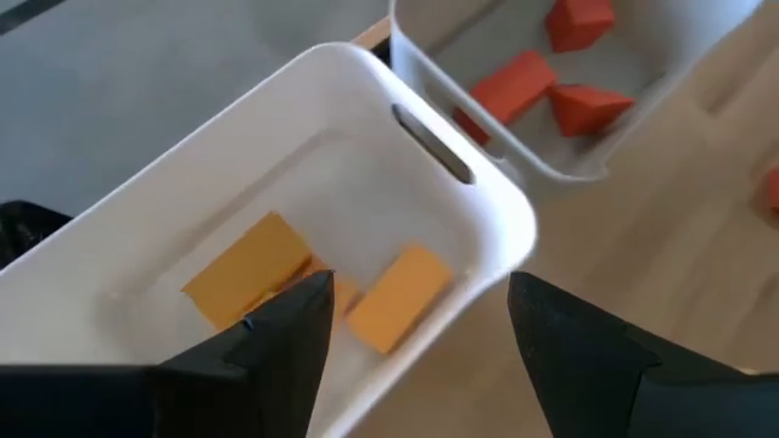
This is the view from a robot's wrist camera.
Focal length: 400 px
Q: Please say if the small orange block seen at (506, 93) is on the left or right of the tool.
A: Right
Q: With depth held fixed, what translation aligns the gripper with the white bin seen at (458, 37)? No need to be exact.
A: Right by 0.04 meters / up by 0.08 meters
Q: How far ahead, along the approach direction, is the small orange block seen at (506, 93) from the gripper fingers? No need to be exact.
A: 0.16 meters
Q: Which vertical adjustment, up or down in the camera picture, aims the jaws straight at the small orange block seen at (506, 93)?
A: Up
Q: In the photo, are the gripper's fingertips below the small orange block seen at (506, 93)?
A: Yes
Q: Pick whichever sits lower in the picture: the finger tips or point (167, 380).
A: Point (167, 380)
